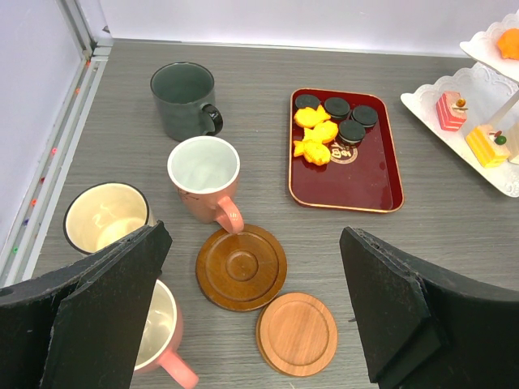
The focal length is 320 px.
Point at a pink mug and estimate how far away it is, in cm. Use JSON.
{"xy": [204, 162], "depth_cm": 40.7}
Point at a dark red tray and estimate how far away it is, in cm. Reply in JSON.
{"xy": [361, 180], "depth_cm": 48.6}
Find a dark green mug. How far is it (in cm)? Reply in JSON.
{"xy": [182, 85], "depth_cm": 49.1}
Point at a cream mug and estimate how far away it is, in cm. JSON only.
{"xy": [109, 211], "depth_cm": 38.0}
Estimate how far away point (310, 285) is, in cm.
39.8
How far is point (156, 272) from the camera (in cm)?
14.1
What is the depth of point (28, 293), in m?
0.071
